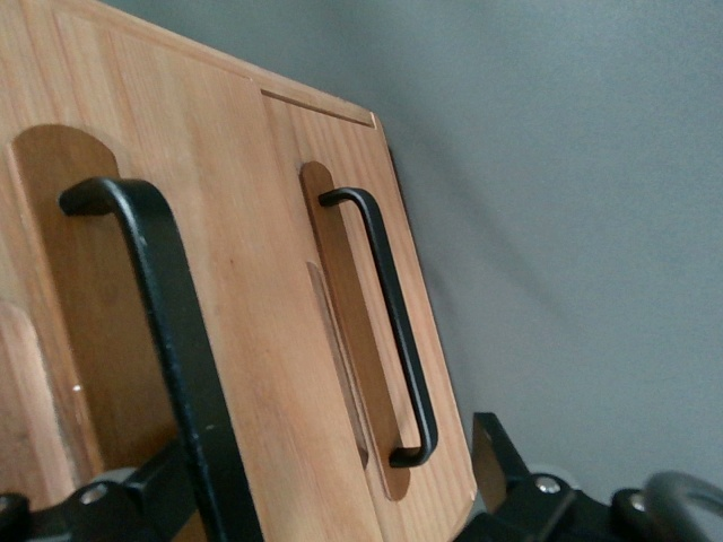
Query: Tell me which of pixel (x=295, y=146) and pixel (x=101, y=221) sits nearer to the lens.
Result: pixel (x=101, y=221)
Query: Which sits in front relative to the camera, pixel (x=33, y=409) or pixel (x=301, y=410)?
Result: pixel (x=33, y=409)
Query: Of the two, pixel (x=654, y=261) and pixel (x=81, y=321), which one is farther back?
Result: pixel (x=654, y=261)
